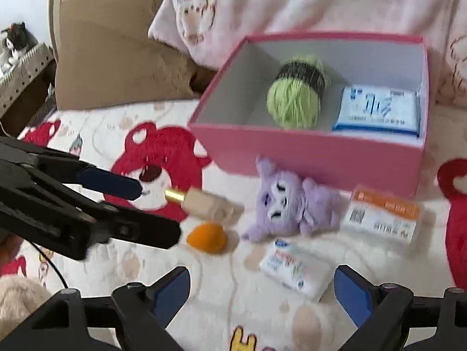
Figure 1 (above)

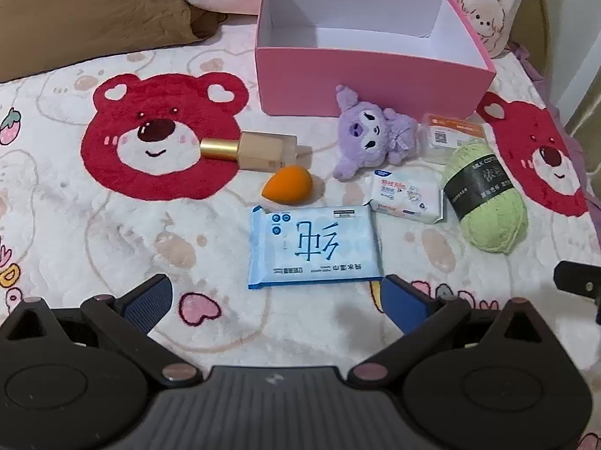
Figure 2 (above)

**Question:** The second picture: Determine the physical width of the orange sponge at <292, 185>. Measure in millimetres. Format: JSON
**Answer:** {"result_mm": 52}

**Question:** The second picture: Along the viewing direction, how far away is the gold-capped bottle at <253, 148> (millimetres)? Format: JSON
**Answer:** {"result_mm": 360}

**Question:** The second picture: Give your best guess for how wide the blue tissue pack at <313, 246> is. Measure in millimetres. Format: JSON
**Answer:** {"result_mm": 76}

